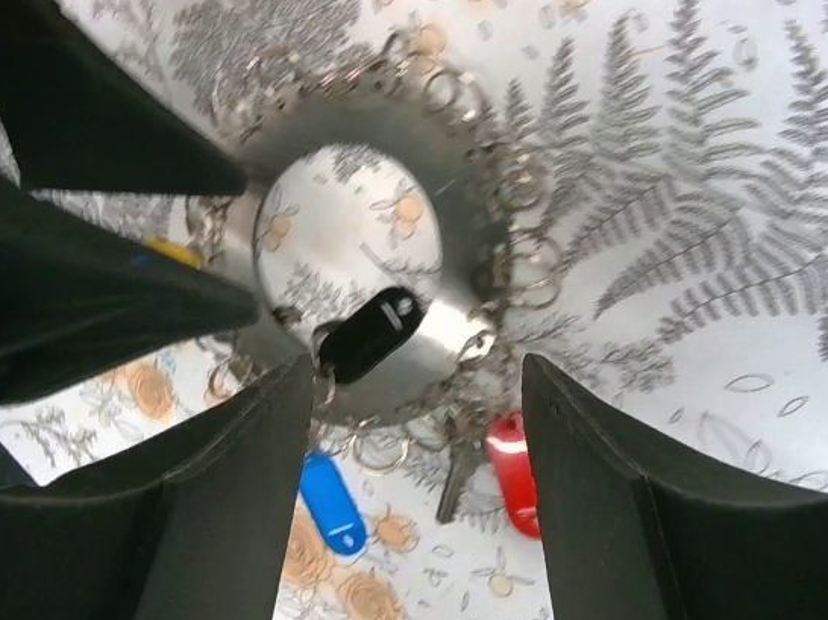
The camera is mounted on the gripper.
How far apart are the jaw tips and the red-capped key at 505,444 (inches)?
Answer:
The gap between the jaw tips and the red-capped key at 505,444 is about 3 in.
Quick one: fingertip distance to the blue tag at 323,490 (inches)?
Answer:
From the end effector fingertips to the blue tag at 323,490 it is 5 in.
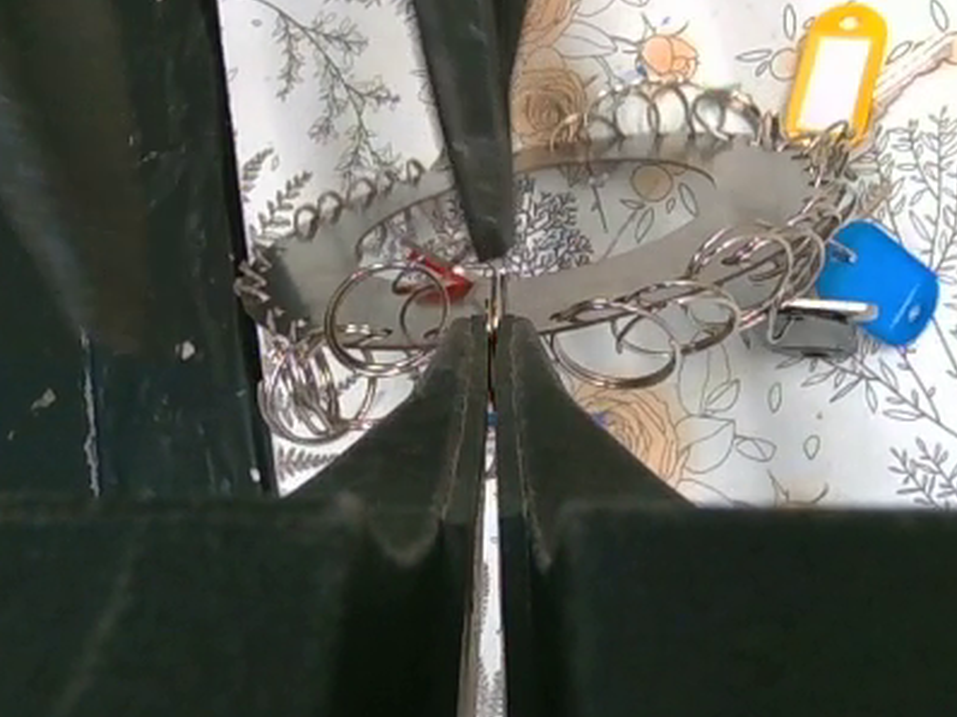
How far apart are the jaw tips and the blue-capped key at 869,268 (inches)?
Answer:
The gap between the jaw tips and the blue-capped key at 869,268 is about 5 in.
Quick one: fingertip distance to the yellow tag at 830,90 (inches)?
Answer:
From the end effector fingertips to the yellow tag at 830,90 it is 6 in.
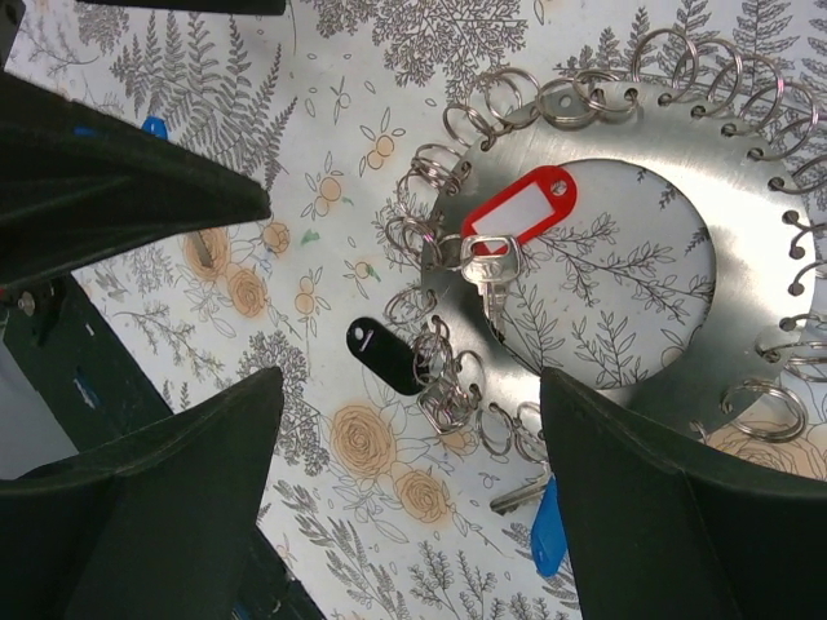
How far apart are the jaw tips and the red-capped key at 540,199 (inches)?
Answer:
The gap between the jaw tips and the red-capped key at 540,199 is about 4 in.
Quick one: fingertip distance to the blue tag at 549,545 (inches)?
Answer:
From the end effector fingertips to the blue tag at 549,545 it is 4 in.
